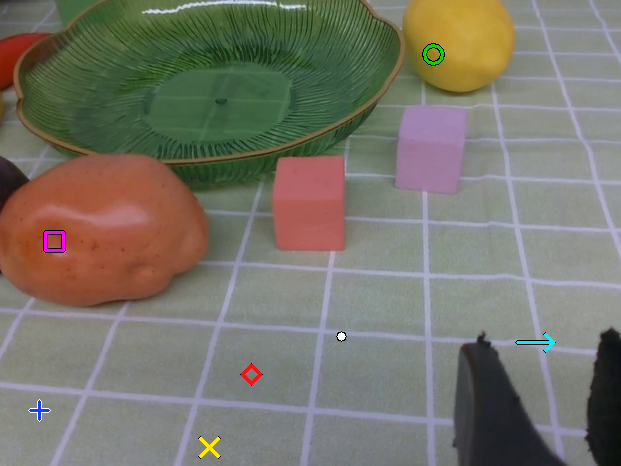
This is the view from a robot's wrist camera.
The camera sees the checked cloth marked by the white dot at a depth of 26.1 cm.
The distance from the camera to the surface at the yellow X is 22.7 cm.
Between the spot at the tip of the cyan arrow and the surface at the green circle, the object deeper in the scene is the surface at the green circle.
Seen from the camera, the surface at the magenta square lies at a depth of 25.4 cm.
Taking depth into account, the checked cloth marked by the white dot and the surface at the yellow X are 7.3 cm apart.
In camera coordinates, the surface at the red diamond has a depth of 24.9 cm.
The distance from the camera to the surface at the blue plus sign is 24.4 cm.
